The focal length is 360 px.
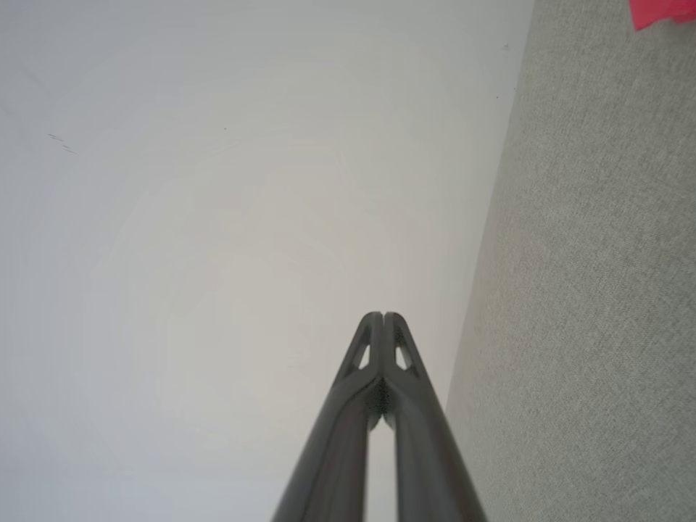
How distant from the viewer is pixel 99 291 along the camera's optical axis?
64.0 cm

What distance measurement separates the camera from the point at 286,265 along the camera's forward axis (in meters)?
0.65

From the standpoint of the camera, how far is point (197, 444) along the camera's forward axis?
0.78m

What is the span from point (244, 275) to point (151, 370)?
27.6 centimetres

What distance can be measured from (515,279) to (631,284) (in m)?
0.12

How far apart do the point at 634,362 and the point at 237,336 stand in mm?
630

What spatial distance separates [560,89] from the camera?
0.726ft

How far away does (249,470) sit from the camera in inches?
31.75

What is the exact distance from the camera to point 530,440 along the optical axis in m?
0.23

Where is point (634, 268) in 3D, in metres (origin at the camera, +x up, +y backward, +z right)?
(-0.003, -0.150, 0.131)

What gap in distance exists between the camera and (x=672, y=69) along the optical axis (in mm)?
135

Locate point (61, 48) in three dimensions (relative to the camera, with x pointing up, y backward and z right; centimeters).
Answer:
(28.1, -50.6, -37.7)

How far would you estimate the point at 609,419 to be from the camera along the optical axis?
16.0 centimetres

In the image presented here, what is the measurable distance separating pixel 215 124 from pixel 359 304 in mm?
377

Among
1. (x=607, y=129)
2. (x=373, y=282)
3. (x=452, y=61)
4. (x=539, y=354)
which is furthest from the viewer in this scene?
(x=373, y=282)

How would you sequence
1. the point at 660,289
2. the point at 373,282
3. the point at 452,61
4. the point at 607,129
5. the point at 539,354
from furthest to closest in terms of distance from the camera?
1. the point at 373,282
2. the point at 452,61
3. the point at 539,354
4. the point at 607,129
5. the point at 660,289

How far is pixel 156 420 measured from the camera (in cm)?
75.1

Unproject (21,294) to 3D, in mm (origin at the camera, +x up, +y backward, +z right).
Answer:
(-60, -653, -571)

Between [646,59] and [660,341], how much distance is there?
125 mm

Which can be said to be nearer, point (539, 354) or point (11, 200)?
point (539, 354)

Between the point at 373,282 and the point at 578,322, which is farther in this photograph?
the point at 373,282

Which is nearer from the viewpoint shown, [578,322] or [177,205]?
[578,322]

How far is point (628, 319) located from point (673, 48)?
115 millimetres
